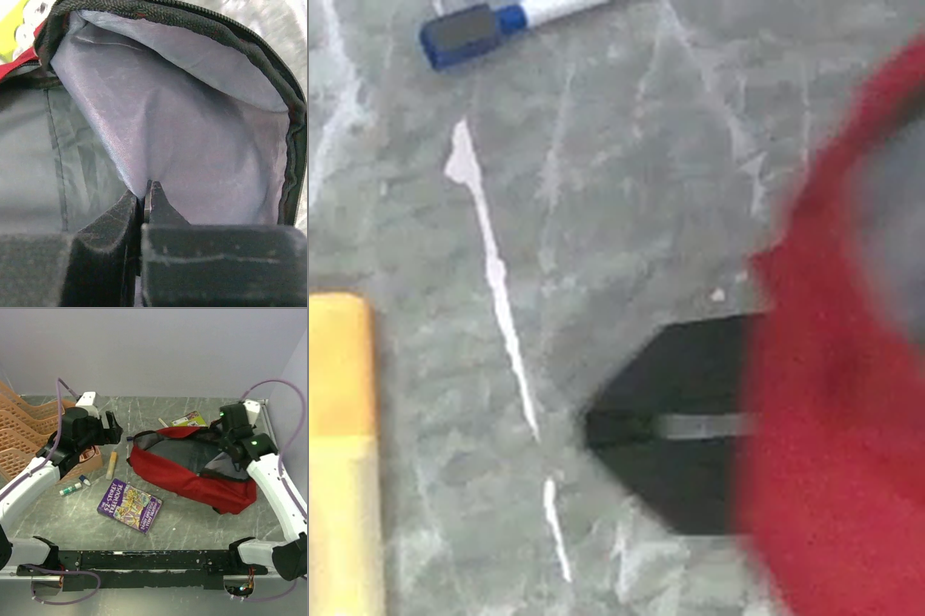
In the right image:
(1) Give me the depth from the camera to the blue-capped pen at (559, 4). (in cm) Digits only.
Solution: 39.6
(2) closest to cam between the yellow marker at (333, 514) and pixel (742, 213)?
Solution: yellow marker at (333, 514)
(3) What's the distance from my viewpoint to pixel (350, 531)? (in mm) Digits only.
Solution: 341
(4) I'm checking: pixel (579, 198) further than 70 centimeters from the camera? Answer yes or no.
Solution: no
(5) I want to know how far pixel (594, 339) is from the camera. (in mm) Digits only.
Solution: 385
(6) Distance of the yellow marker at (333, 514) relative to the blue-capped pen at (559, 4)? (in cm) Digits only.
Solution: 17.3
